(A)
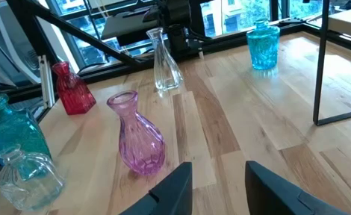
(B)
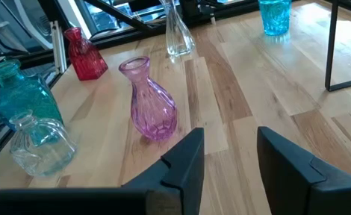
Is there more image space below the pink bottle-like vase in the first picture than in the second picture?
No
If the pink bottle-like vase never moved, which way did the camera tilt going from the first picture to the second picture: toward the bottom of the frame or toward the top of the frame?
Toward the bottom of the frame
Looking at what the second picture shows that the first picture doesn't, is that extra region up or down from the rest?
Down
